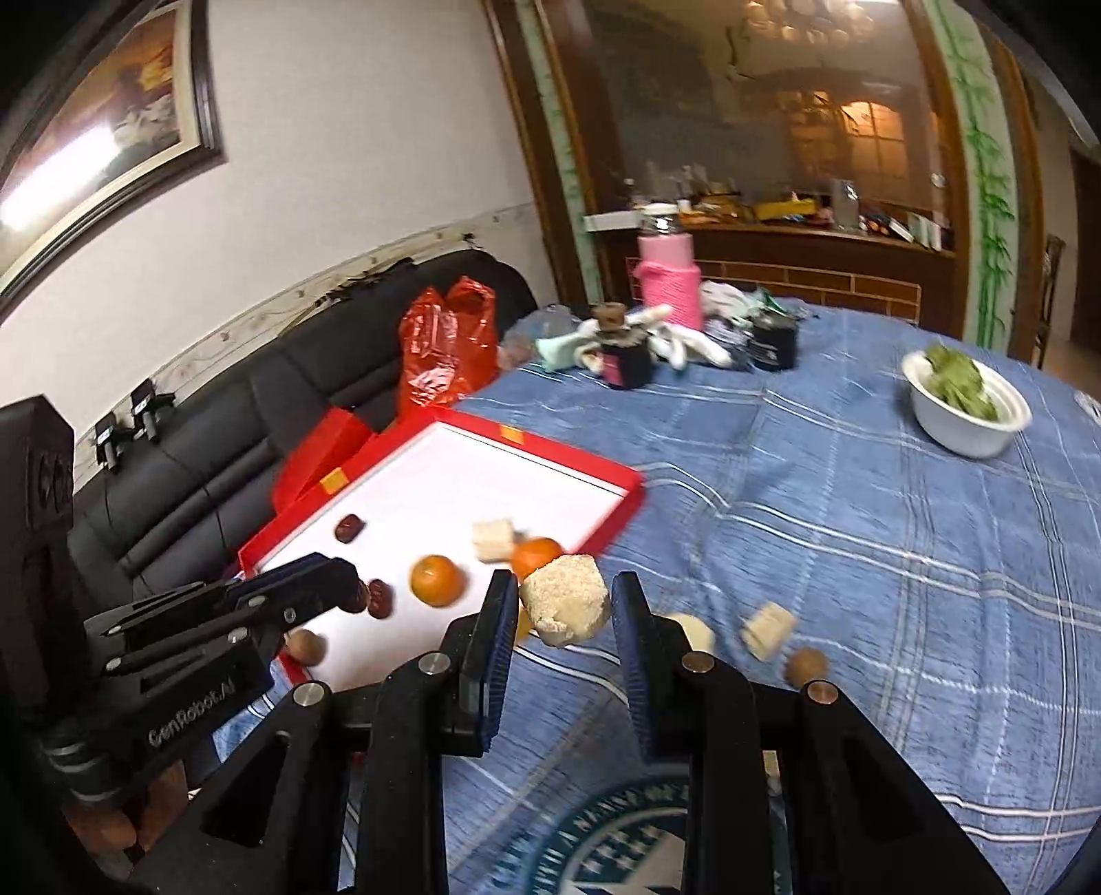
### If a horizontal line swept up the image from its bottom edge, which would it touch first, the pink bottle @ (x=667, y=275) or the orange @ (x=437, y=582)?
the orange

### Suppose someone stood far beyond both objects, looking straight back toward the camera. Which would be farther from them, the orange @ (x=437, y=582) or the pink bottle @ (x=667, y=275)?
the orange

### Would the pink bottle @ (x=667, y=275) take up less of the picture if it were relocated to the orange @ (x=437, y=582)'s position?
no

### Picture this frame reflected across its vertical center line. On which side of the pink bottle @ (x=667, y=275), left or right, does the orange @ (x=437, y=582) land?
right

